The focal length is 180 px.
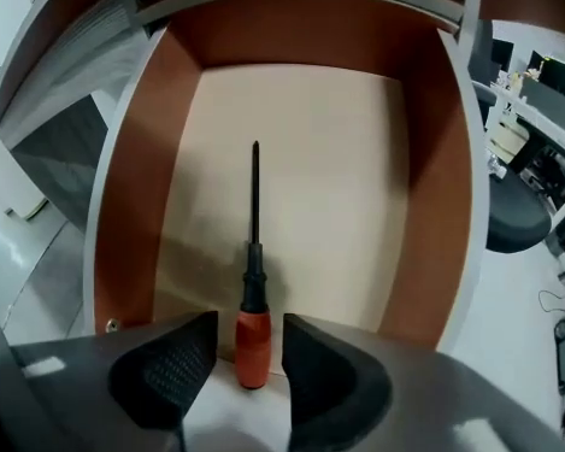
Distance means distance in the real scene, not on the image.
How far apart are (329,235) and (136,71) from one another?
16.3 cm

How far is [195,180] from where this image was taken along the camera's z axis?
4.75 inches

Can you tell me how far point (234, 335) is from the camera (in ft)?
0.41

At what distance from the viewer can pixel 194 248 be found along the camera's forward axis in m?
0.12

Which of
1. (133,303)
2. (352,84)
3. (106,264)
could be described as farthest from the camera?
(352,84)

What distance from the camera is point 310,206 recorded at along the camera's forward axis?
12.2 cm

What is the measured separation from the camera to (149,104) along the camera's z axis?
8.3 cm

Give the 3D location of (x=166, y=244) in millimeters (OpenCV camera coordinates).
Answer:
(-86, 14, 119)

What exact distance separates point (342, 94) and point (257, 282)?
0.15 m

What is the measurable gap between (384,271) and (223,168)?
5.22 inches

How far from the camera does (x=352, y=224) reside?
0.400ft

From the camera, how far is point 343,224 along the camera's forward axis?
4.81 inches

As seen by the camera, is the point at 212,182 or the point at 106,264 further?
the point at 212,182

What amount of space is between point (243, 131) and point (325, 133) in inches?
2.29

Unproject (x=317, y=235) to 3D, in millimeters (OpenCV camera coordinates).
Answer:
(23, 6, 122)

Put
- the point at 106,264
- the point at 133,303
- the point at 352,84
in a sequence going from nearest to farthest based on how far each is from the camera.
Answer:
the point at 106,264 → the point at 133,303 → the point at 352,84

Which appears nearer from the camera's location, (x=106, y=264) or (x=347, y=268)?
(x=106, y=264)

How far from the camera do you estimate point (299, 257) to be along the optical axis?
121 mm

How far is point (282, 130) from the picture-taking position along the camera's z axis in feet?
0.40

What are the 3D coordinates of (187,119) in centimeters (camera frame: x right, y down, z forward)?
(-7.3, -8.6, 12.1)

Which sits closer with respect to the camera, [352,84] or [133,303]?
[133,303]

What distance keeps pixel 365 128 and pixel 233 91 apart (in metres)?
0.10

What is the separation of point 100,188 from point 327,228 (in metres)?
0.14
